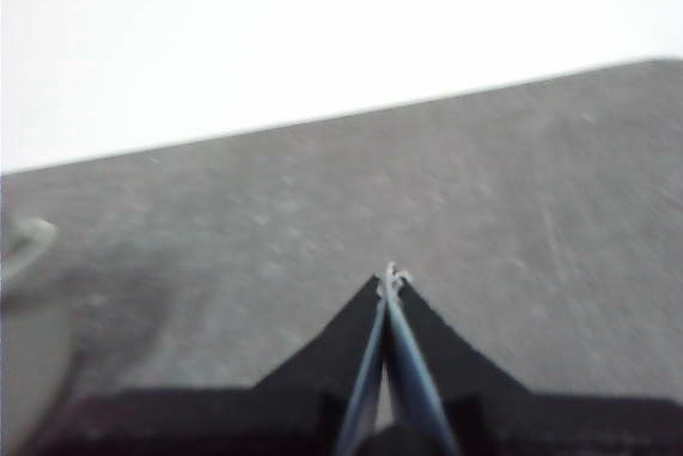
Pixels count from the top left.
In the left-right direction, the pot near 25,245 is displaced from the claw by 21.8cm left.
To be level with the pot near 25,245, the gripper must still advance 17.2cm.
